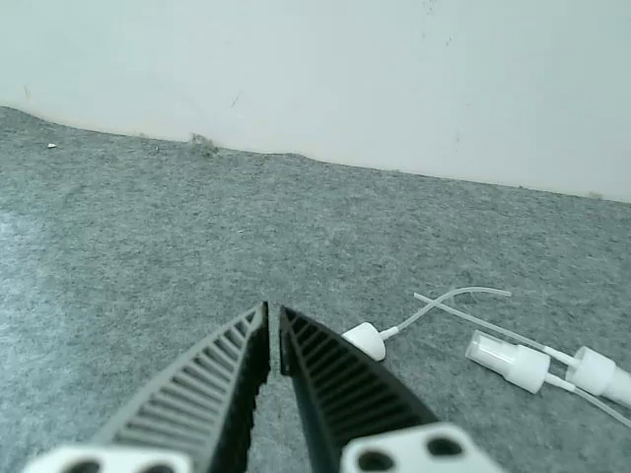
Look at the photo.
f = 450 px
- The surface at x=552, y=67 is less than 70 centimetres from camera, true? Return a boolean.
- true
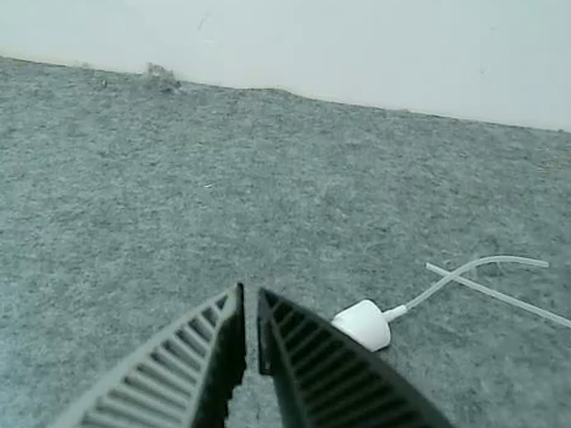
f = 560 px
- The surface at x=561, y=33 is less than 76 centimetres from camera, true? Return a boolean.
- true
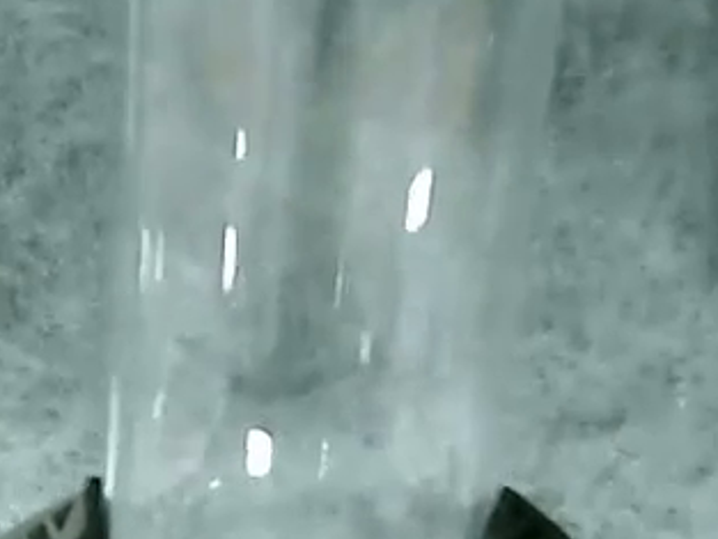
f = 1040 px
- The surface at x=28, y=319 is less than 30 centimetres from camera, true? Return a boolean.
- true
